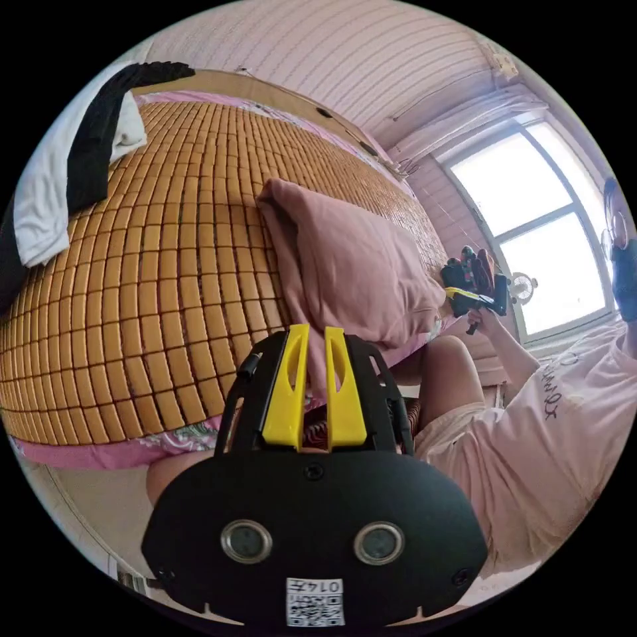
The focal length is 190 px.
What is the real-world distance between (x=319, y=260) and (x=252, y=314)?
11.4cm

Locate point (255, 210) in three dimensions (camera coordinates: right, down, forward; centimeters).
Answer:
(-10.8, -18.5, 26.0)

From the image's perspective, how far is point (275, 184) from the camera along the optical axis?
0.749ft

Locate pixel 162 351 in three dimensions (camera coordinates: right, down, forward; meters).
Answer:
(-0.164, 0.028, 0.150)

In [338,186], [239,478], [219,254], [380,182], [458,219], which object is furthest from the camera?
[458,219]

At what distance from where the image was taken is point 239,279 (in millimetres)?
222

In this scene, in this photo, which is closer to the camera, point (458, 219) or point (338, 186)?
point (338, 186)

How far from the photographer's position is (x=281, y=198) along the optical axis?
0.778 feet

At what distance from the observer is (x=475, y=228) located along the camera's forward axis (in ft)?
4.023

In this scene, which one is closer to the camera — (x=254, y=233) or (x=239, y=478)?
(x=239, y=478)

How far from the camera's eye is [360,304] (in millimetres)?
276

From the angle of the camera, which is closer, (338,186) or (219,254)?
(219,254)

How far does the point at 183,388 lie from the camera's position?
15.4cm

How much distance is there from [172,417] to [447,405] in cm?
53.6

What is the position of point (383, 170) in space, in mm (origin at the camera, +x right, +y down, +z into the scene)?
(380, -948, 877)

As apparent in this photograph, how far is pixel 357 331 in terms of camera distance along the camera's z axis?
0.935 feet

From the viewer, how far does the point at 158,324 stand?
0.152m

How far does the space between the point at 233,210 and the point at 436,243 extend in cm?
122.1

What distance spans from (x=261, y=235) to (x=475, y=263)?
3.034 feet

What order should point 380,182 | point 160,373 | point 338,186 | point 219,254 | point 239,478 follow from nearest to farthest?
1. point 239,478
2. point 160,373
3. point 219,254
4. point 338,186
5. point 380,182

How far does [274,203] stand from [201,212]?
0.374 ft

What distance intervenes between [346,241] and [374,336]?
15.9cm

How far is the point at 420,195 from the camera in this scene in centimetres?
152.9
